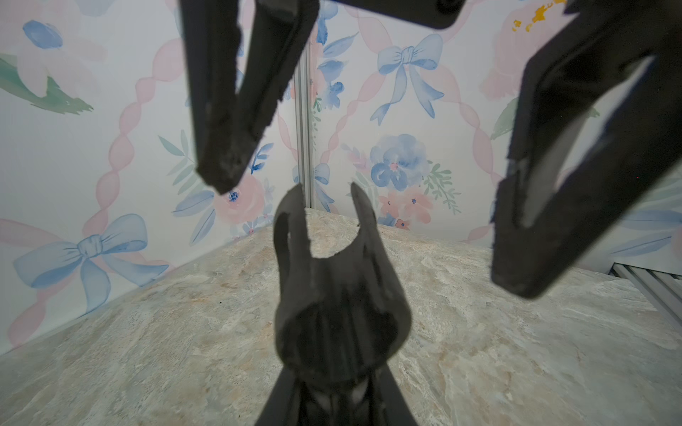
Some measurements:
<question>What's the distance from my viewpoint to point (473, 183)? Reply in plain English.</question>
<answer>Measured from the camera, point (473, 183) is 53.3 cm away.</answer>
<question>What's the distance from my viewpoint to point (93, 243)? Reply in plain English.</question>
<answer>Measured from the camera, point (93, 243) is 36.2 cm away.</answer>
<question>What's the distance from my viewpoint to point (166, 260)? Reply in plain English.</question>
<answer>Measured from the camera, point (166, 260) is 45.4 cm away.</answer>
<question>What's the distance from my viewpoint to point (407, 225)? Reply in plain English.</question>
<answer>Measured from the camera, point (407, 225) is 63.9 cm away.</answer>
